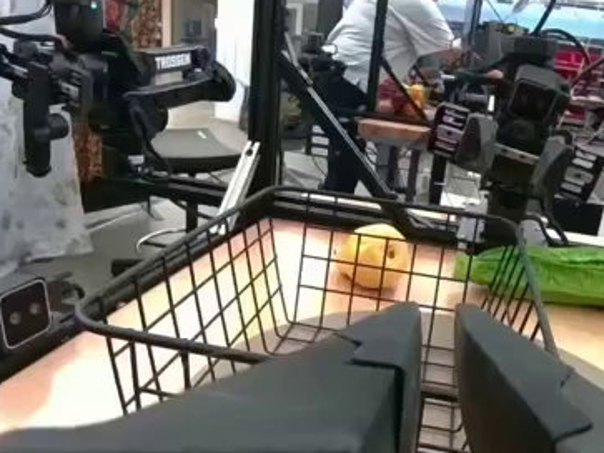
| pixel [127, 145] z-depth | 95 cm. |
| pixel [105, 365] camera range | 42 cm. |
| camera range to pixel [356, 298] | 57 cm. |
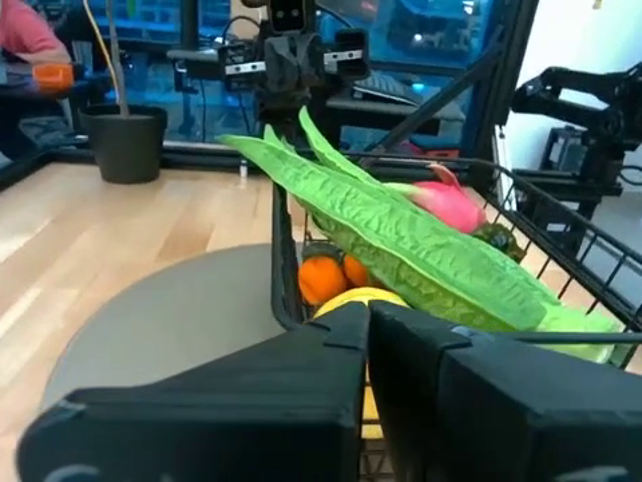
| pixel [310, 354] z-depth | 7 cm. |
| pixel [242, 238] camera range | 56 cm. |
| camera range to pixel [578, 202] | 86 cm. |
